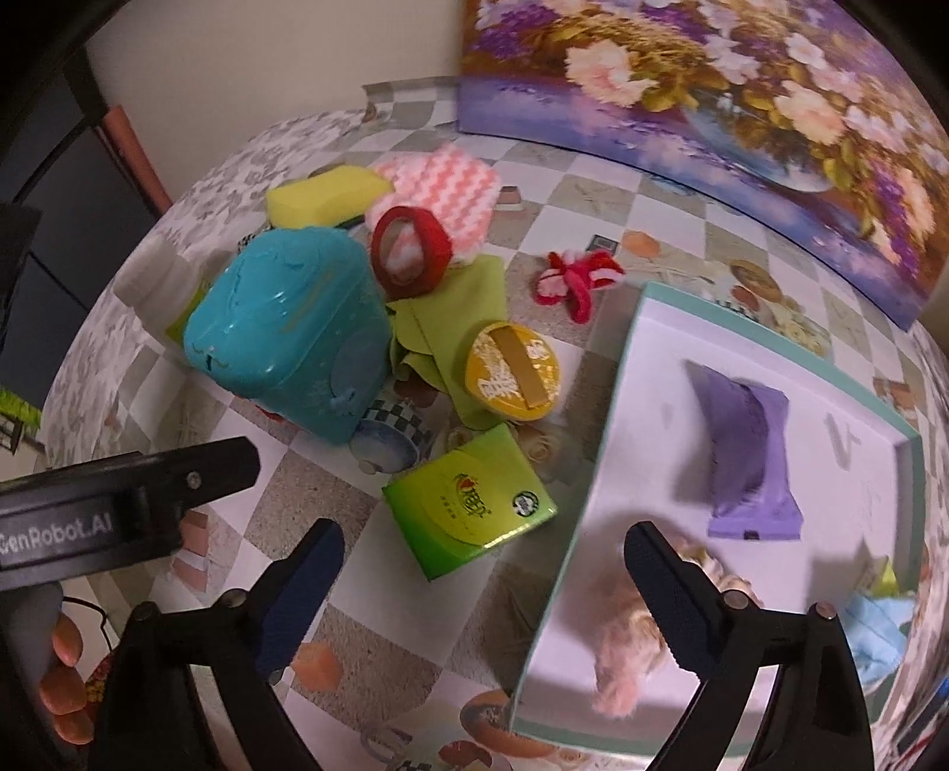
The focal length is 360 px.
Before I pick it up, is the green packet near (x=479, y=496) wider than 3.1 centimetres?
yes
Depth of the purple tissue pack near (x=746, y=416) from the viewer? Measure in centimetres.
14.5 centimetres
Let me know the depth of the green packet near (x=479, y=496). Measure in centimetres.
15.0 centimetres
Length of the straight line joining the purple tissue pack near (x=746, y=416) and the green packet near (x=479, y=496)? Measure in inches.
5.4 inches
